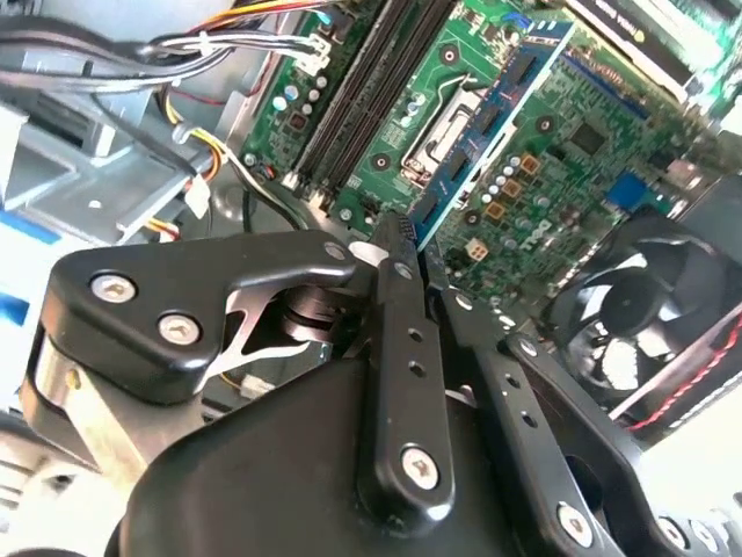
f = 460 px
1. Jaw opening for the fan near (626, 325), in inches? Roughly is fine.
roughly 4 in
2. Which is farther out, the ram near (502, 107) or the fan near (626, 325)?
the fan
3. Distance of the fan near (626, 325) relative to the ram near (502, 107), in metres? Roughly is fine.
roughly 0.15 m
